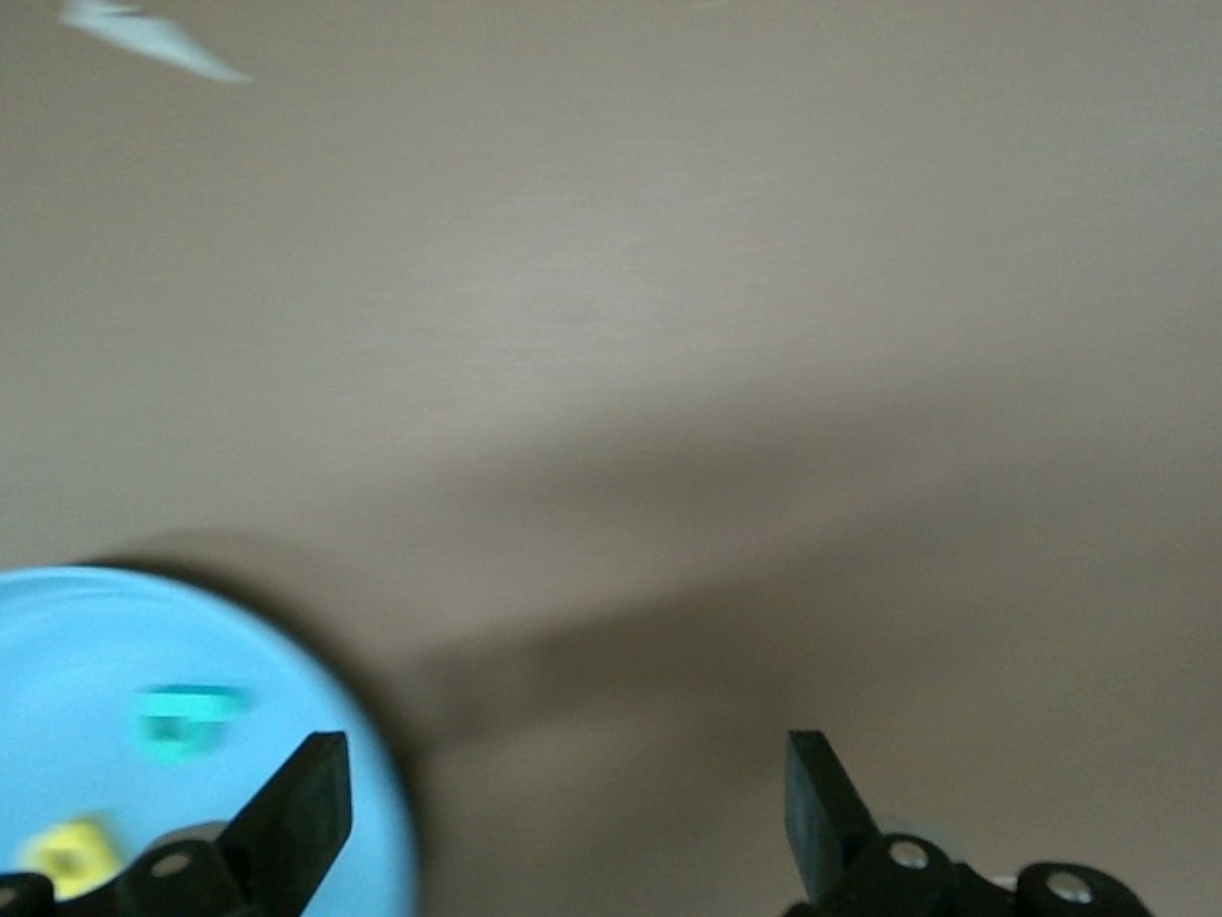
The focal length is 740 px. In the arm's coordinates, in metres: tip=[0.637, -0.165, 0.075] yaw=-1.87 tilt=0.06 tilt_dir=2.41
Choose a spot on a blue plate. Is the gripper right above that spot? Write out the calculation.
Blue plate: pixel (155, 702)
Spot straight below the gripper: (592, 618)
Error right in the picture ≈ -0.143 m
Error up in the picture ≈ -0.023 m
Picture right, in the arm's axes = (cos(yaw), sin(yaw)) = (cos(-1.87), sin(-1.87)) = (-0.295, -0.956)
Picture up, in the arm's axes = (-sin(yaw), cos(yaw)) = (0.956, -0.295)
Move = error right × picture right + error up × picture up = -0.143 × (-0.295, -0.956) + (-0.023) × (0.956, -0.295) = (0.020, 0.143) m
Target = tip + move = (0.637, -0.165) + (0.020, 0.143) = (0.657, -0.022) m
Length of the move = √(0.020² + 0.143²) = 0.144 m
Lined up (within 0.02 m)? 0.144 ≥ 0.02, so no
